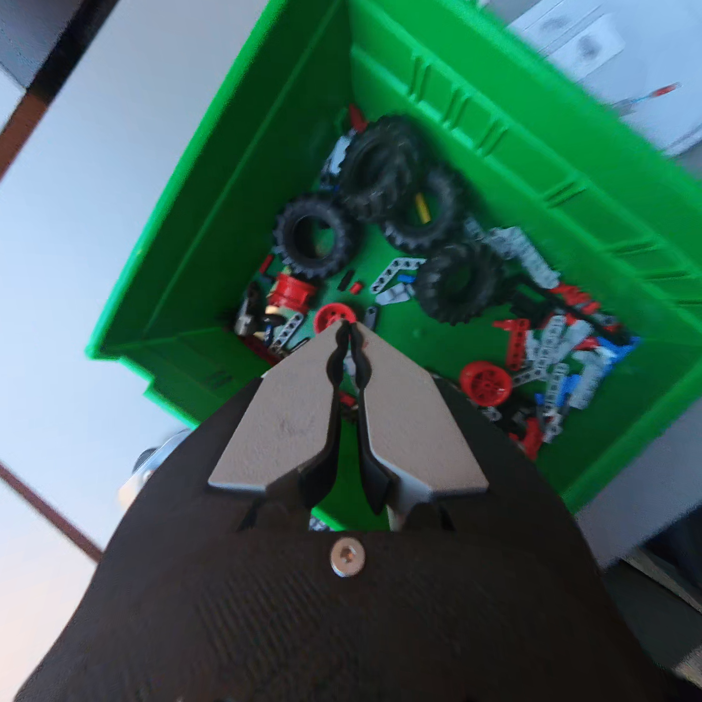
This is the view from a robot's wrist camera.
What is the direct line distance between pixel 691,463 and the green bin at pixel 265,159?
about 38.1 centimetres
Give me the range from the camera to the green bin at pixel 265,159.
about 16.0 centimetres
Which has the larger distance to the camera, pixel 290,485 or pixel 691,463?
pixel 691,463
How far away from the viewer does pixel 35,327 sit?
about 25.4 centimetres
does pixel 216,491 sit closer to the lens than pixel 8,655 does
yes
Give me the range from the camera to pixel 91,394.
about 26.1 centimetres
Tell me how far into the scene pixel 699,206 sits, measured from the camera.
about 11.6 centimetres
